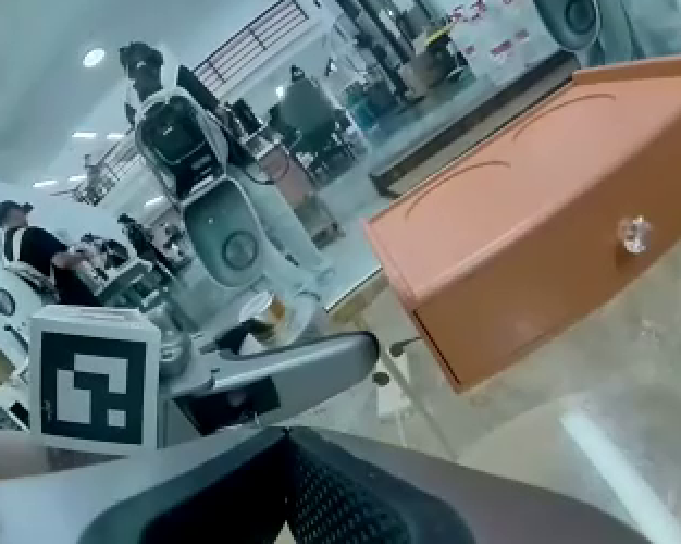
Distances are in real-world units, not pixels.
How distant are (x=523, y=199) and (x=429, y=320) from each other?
0.09 m

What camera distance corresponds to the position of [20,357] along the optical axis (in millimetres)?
2722

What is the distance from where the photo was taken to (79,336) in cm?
12.1

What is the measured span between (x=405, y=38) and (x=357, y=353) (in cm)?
618.2

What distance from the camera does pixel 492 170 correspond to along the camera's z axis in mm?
221

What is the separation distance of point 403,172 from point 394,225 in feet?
6.61

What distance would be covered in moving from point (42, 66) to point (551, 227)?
11.653 ft

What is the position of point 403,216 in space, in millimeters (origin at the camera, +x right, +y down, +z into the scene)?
(49, -42, 251)

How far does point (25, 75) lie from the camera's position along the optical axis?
1.76 m

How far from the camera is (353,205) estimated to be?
2510mm

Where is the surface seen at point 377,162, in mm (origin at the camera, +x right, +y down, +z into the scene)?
(286, -815, 2393)

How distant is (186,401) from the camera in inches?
5.75

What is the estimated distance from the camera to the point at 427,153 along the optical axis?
6.876 feet

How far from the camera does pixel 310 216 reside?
226.7 centimetres

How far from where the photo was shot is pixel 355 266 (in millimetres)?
1678

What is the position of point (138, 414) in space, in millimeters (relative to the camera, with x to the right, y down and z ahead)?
(-92, 68, 128)

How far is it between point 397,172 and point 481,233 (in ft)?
6.82

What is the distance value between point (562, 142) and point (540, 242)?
0.293ft
